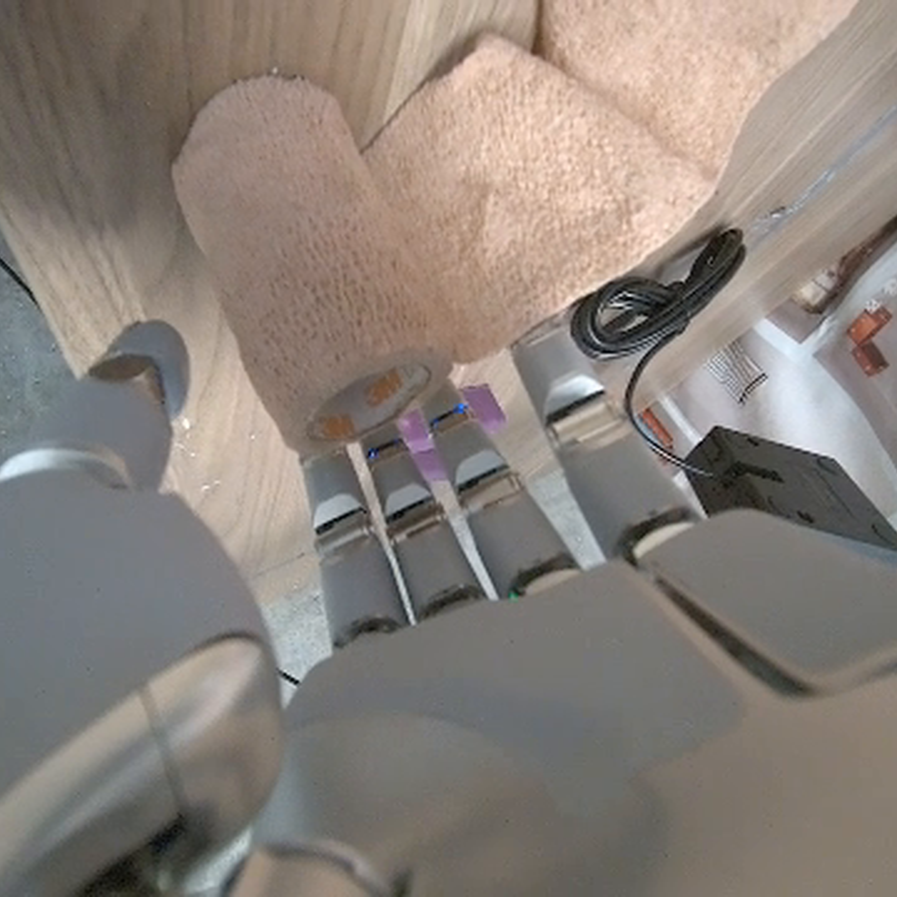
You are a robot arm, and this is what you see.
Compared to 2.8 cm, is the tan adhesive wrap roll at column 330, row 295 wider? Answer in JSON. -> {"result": true}
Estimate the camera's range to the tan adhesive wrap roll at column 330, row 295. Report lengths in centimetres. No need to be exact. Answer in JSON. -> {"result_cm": 11}
